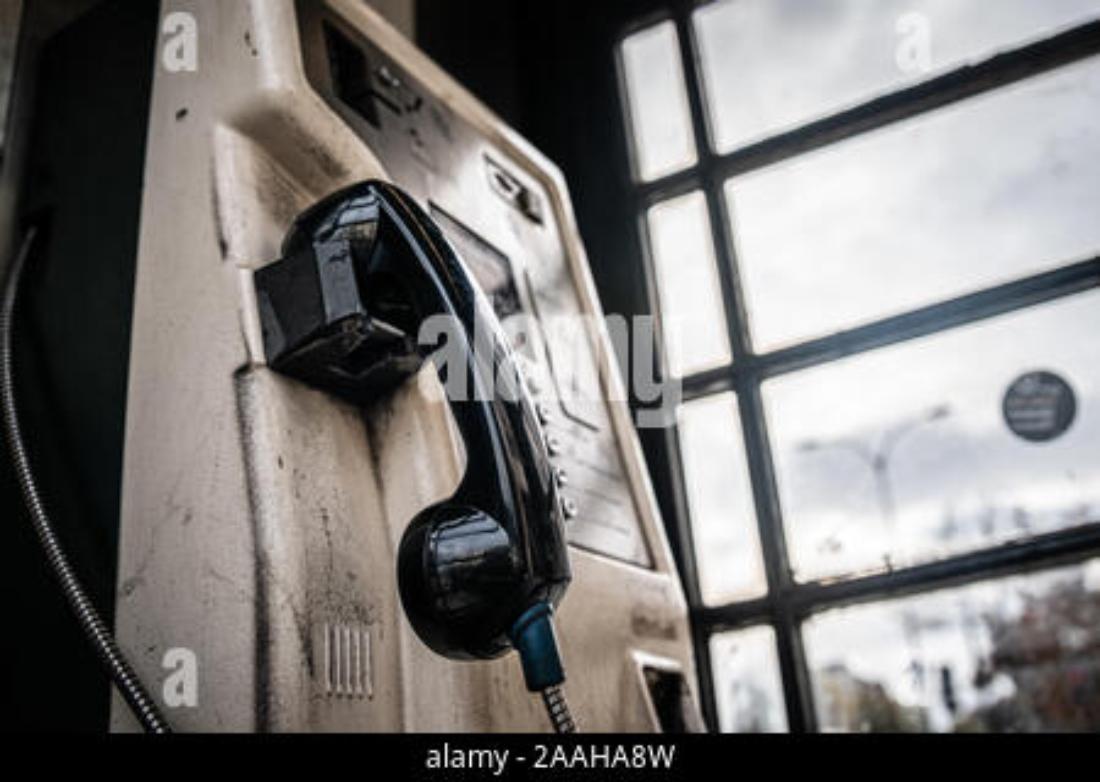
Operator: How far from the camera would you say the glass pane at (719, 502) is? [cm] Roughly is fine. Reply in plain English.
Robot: It's roughly 173 cm from the lens.
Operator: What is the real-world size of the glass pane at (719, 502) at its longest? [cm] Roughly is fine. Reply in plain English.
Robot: Probably 21 cm.
